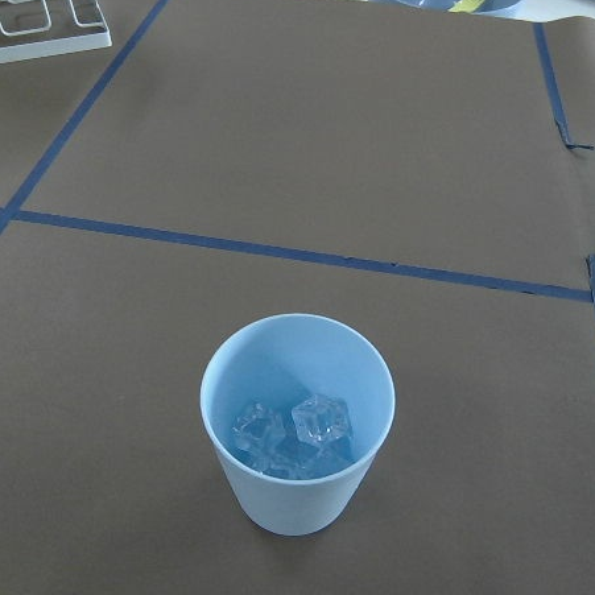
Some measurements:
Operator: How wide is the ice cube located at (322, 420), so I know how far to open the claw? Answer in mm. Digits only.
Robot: 25
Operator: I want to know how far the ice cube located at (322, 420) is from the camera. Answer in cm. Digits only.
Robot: 28.9
